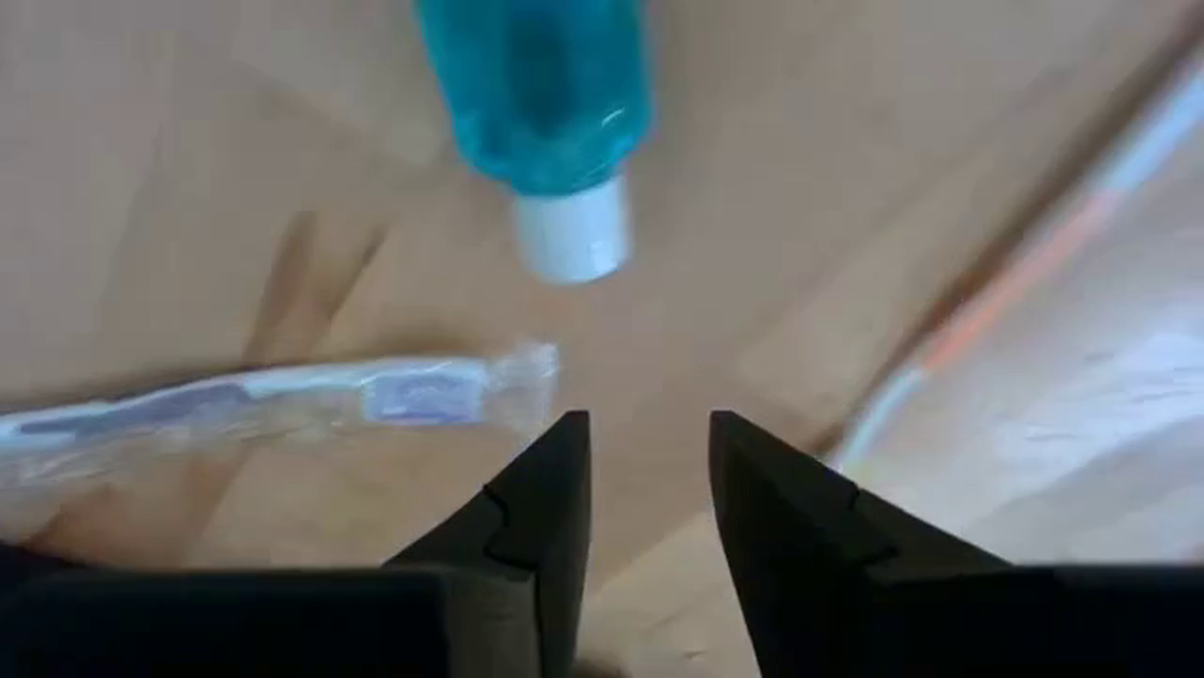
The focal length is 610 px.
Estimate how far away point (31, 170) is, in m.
0.13
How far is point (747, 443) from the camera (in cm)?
9.0
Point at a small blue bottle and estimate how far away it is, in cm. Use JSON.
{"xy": [540, 66], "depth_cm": 10.8}
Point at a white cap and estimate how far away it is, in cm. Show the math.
Location: (574, 242)
Edges: (519, 246), (626, 223)
Apparent span = sqrt((626 - 519)^2 + (246 - 223)^2) = 109 px
Actual span ≈ 2.3 cm
Distance = focal length * actual span / apparent span = 610 * 2.3 / 109 = 12.9 cm
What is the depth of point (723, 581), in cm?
25.3
